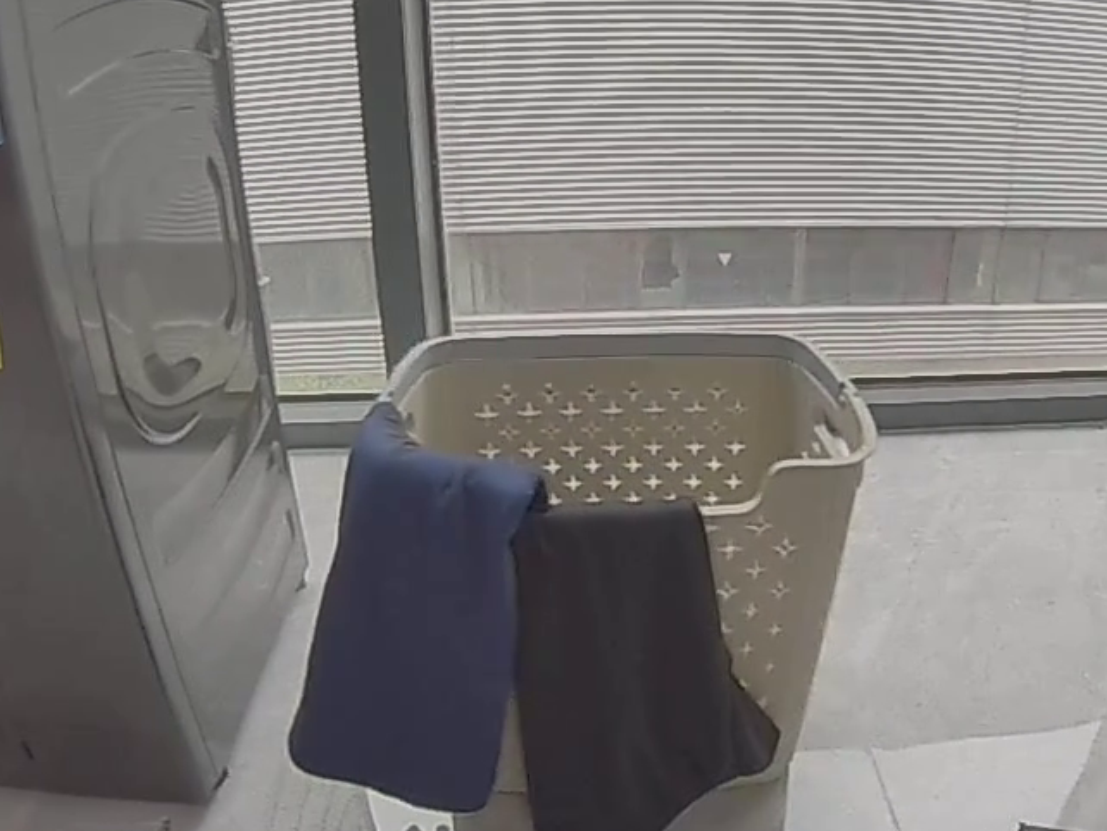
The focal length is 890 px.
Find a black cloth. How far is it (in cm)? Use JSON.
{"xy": [640, 714], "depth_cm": 63.8}
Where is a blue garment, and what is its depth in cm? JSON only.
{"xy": [411, 668], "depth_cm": 62.5}
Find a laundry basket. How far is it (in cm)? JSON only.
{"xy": [744, 430], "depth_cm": 85.5}
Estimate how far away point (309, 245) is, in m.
1.294
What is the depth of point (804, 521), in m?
0.628
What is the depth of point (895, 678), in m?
0.882
